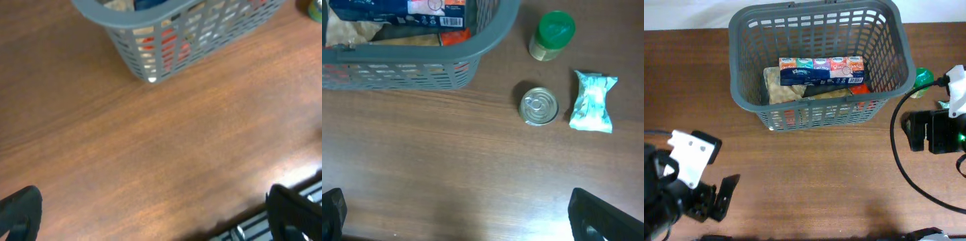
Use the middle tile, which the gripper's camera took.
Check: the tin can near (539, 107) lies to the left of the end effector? no
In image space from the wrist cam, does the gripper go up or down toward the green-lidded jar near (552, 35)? up
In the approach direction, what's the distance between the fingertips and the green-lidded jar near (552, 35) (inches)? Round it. approximately 14 in
